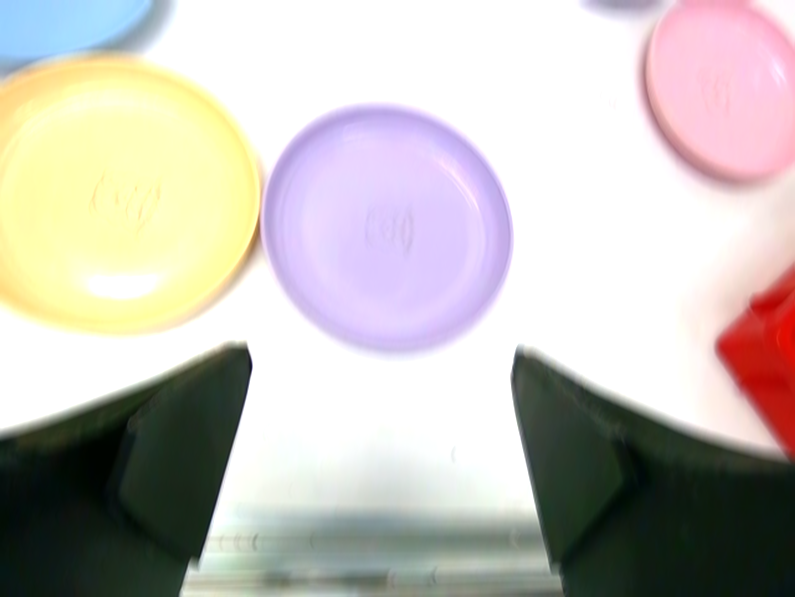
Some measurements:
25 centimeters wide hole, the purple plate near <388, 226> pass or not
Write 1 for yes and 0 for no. 1
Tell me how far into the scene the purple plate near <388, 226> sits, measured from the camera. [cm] 39.9 centimeters.
